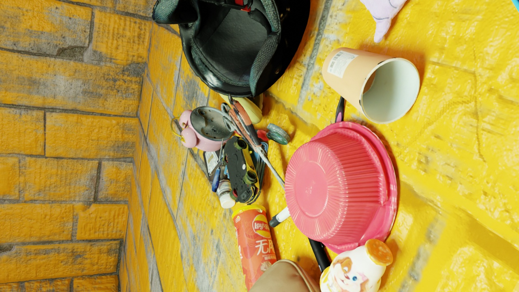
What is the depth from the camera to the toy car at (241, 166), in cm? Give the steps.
Edges: (237, 137), (250, 204)
Real span parallel to the image plane ~ 14.1 cm
Apparent span = sqrt((250 - 237)**2 + (204 - 137)**2) = 68 px
Focal length ~ 370 px
Depth = focal length * real span / apparent span = 370 * 14.1 / 68 = 76.7 cm
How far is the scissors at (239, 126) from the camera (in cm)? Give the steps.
Edges: (232, 101), (256, 152)
Real span parallel to the image plane ~ 12.3 cm
Apparent span = sqrt((256 - 232)**2 + (152 - 101)**2) = 56 px
Depth = focal length * real span / apparent span = 370 * 12.3 / 56 = 81.3 cm
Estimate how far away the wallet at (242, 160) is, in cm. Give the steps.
Edges: (234, 136), (260, 189)
Real span parallel to the image plane ~ 13.2 cm
Apparent span = sqrt((260 - 234)**2 + (189 - 136)**2) = 59 px
Depth = focal length * real span / apparent span = 370 * 13.2 / 59 = 82.8 cm
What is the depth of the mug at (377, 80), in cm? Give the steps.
Edges: (324, 80), (420, 80)
Real span parallel to the image plane ~ 12.3 cm
Apparent span = 420 - 324 = 96 px
Depth = focal length * real span / apparent span = 370 * 12.3 / 96 = 47.4 cm
